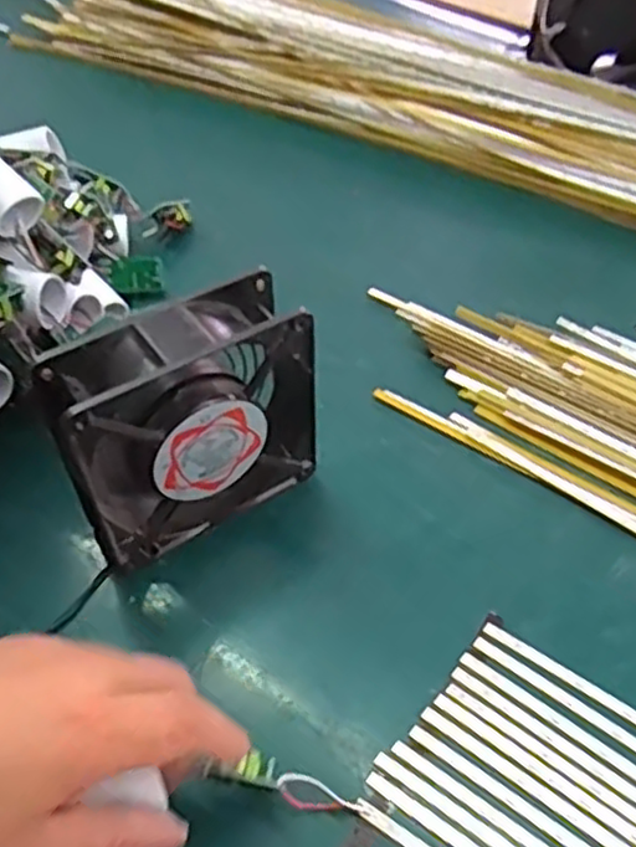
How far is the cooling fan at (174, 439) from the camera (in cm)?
38.7
